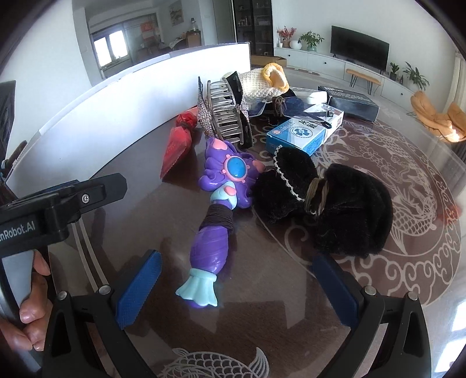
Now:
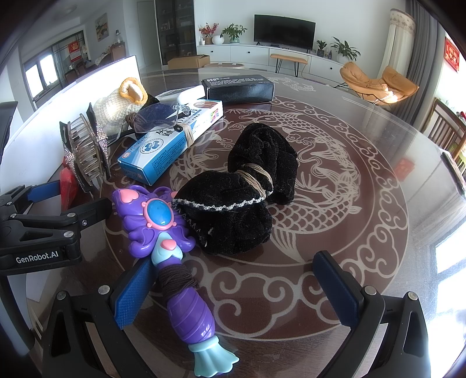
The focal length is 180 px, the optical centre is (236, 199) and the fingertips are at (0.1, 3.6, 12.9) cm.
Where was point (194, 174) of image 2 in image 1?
[333, 167]
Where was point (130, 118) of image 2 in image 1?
[278, 100]
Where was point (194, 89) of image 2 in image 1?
[320, 93]
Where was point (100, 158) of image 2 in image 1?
[242, 126]
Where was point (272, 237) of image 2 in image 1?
[391, 231]
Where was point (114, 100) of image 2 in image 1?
[252, 78]
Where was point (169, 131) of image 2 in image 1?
[312, 125]
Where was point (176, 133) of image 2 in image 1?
[321, 128]
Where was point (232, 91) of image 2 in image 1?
[348, 104]
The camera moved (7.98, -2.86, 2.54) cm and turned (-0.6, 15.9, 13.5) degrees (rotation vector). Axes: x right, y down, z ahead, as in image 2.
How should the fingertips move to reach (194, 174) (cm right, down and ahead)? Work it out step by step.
In image 1: (333, 167)
Lens distortion: too large to triangulate
Depth ~ 16.0 cm
Right of the camera ~ -3.8 cm
Down from the camera ~ -2.4 cm
From the fingertips = (right, down, depth) - fingertips = (-3.8, -2.4, 16.0) - (0.1, 3.6, 12.9) = (-3.9, -6.0, 3.1) cm
Would closing now pinch that exact spot? no
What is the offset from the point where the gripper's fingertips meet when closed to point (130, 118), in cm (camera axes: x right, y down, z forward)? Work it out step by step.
In image 1: (278, 100)
Lens distortion: too large to triangulate
Depth ~ 14.9 cm
Right of the camera ~ -11.1 cm
Down from the camera ~ -8.5 cm
From the fingertips = (right, down, depth) - fingertips = (-11.1, -8.5, 14.9) - (0.1, 3.6, 12.9) = (-11.2, -12.1, 2.0) cm
Would closing now pinch that exact spot? no
